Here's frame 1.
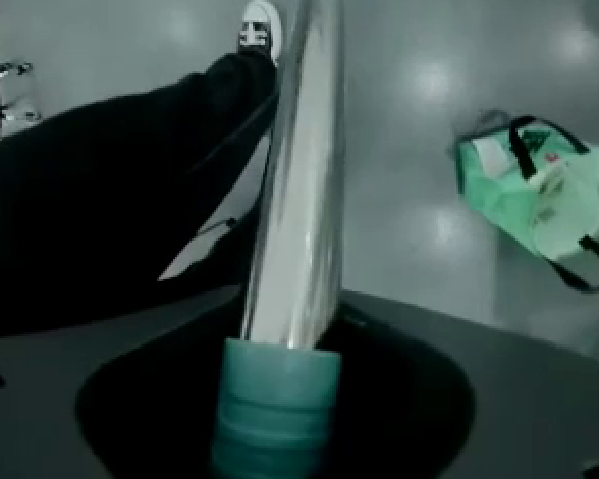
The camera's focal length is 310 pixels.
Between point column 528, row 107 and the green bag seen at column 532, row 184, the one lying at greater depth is point column 528, row 107.
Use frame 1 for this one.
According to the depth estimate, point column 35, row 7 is 76 centimetres from the camera.
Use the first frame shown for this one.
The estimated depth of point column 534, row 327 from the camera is 89 centimetres.
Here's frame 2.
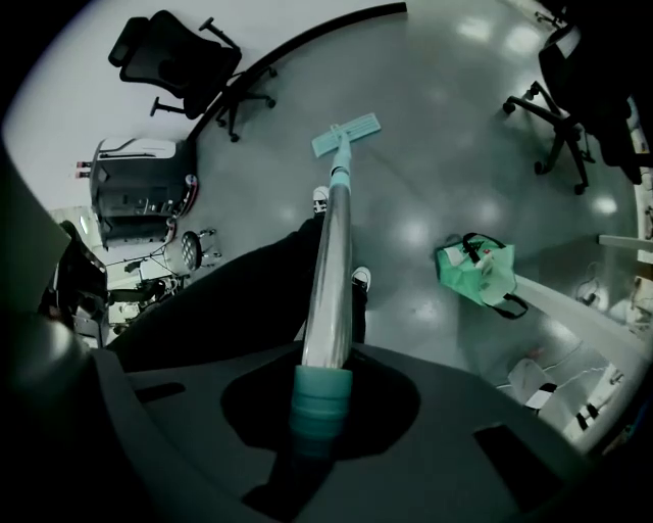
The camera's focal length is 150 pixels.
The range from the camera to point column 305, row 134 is 75 centimetres.
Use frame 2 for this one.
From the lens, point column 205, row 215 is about 123 centimetres away.
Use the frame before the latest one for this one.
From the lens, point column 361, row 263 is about 91 centimetres away.
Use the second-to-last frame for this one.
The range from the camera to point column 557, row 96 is 57 centimetres.
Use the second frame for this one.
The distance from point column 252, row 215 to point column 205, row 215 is 71 centimetres.
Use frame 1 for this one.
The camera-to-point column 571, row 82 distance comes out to 54 centimetres.
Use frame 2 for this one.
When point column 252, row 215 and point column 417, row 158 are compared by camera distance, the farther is point column 252, row 215.
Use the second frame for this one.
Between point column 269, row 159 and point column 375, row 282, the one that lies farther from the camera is point column 269, row 159.
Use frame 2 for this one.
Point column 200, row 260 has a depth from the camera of 109 centimetres.
